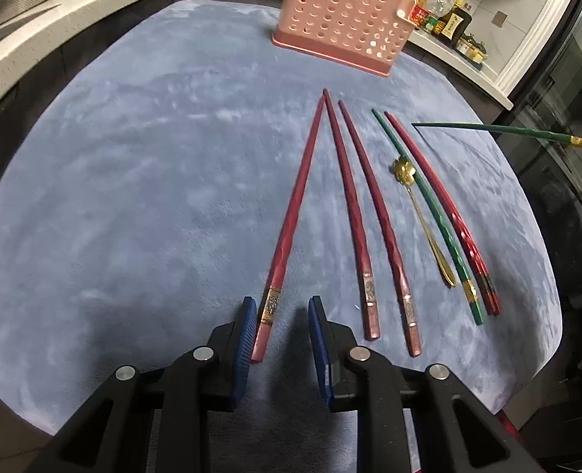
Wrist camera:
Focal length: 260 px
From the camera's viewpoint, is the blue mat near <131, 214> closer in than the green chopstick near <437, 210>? Yes
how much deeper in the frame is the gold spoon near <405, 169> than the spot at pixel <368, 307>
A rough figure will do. 6 centimeters farther.
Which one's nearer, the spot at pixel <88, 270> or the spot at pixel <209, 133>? The closer one is the spot at pixel <88, 270>.
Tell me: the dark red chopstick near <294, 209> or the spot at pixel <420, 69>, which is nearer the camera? The nearer one is the dark red chopstick near <294, 209>.
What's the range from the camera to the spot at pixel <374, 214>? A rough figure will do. 19 centimeters.
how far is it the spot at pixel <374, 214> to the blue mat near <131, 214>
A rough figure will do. Straight line: 16 centimeters.
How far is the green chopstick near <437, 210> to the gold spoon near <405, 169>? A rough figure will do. It comes to 5 centimeters.
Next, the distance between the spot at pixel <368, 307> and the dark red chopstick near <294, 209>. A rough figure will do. I'd say 8 centimeters.
